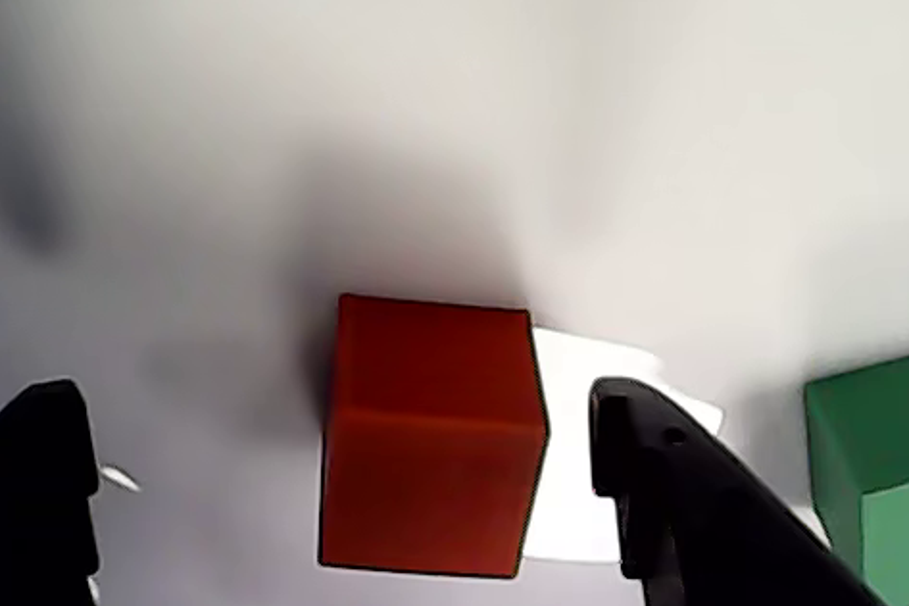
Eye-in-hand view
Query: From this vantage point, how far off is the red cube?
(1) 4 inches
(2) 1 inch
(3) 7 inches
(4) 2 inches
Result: 1
